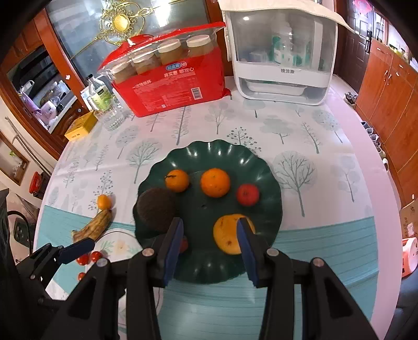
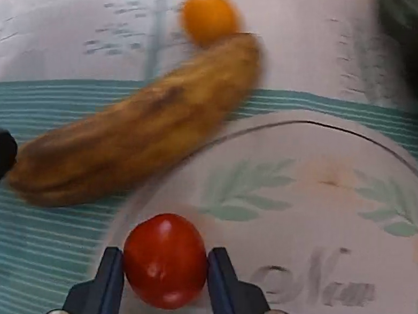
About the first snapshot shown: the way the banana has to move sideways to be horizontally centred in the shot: right.
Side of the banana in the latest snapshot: left.
